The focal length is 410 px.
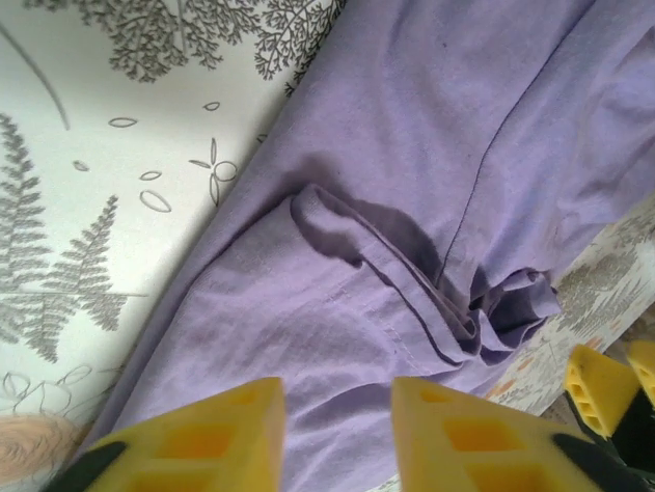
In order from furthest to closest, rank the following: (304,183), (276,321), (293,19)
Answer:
(276,321), (304,183), (293,19)

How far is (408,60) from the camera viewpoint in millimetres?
119

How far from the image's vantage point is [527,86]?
150 mm

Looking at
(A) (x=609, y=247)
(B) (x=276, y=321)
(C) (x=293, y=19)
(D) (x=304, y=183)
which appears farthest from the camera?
(A) (x=609, y=247)

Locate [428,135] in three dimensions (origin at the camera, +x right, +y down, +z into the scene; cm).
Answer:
(3.5, -3.8, 13.9)

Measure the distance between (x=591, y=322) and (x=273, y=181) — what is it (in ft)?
1.594

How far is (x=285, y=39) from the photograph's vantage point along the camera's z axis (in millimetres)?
103

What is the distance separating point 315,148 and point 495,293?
0.151 m

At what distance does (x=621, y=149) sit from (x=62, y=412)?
0.938 ft

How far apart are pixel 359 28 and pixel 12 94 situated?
81mm

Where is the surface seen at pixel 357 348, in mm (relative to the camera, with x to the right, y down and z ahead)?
(14, 46, 182)

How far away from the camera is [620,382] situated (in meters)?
0.291

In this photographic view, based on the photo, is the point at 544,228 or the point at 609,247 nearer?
the point at 544,228

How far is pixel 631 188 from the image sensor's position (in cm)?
24.9

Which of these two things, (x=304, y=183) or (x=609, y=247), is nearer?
(x=304, y=183)

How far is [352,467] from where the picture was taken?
0.272m

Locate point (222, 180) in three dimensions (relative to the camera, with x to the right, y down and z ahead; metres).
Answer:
(-0.030, -0.019, 0.118)

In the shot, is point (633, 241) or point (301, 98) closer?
point (301, 98)

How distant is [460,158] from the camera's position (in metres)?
0.153

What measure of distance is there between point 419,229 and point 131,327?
0.368ft

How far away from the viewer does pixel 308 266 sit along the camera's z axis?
136mm

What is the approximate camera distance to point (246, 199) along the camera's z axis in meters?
0.121

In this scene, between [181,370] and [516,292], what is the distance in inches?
7.40
